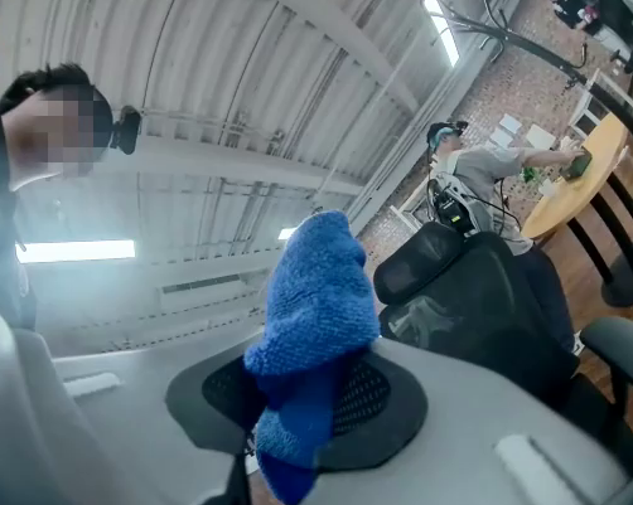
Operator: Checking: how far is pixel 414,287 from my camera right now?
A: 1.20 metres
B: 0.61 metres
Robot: B
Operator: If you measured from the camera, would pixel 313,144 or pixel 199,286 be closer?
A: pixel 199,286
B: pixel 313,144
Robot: B
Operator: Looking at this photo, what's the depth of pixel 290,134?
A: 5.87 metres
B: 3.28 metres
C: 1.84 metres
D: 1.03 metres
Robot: C
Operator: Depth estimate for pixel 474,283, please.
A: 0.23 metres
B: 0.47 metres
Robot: B
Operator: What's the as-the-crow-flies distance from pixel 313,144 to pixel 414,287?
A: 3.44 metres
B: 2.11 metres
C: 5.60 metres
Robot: B
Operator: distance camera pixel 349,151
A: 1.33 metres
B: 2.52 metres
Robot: B
